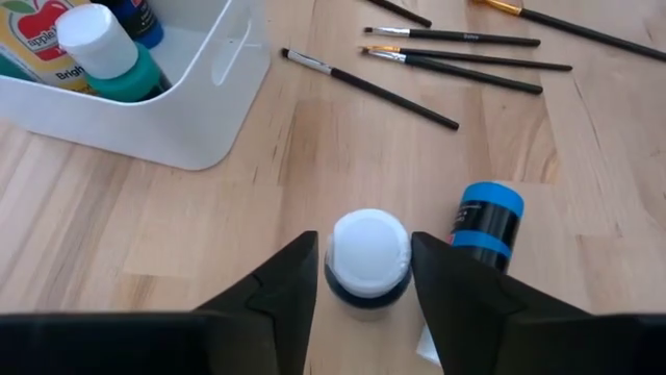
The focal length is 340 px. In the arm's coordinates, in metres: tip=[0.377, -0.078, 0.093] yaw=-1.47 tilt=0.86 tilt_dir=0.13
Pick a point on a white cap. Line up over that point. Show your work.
White cap: at (366, 260)
Spot straight below the gripper: (366, 249)
Offset right in the picture ≈ -0.001 m
Offset up in the picture ≈ -0.006 m
Picture right, in the arm's axes = (cos(yaw), sin(yaw)) = (cos(-1.47), sin(-1.47)) = (0.101, -0.995)
Picture up, in the arm's axes = (-sin(yaw), cos(yaw)) = (0.995, 0.101)
Move = offset right × picture right + offset up × picture up = -0.001 × (0.101, -0.995) + (-0.006) × (0.995, 0.101) = (-0.006, 0.000) m
New position = tip + move = (0.377, -0.078) + (-0.006, 0.000) = (0.371, -0.078) m
Length of the move = √((-0.006)² + 0.000²) = 0.006 m
Lined up before the move (within 0.02 m)? 0.006 < 0.02, so yes
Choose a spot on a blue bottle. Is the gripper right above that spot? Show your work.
Blue bottle: at (488, 219)
Spot straight below the gripper: (366, 249)
Offset right in the picture ≈ 0.068 m
Offset up in the picture ≈ 0.036 m
Picture right, in the arm's axes = (cos(yaw), sin(yaw)) = (cos(-1.47), sin(-1.47)) = (0.101, -0.995)
Picture up, in the arm's axes = (-sin(yaw), cos(yaw)) = (0.995, 0.101)
Move = offset right × picture right + offset up × picture up = 0.068 × (0.101, -0.995) + 0.036 × (0.995, 0.101) = (0.043, -0.064) m
New position = tip + move = (0.377, -0.078) + (0.043, -0.064) = (0.420, -0.142) m
Length of the move = √(0.043² + (-0.064)²) = 0.077 m
Lined up (within 0.02 m)? 0.077 ≥ 0.02, so no
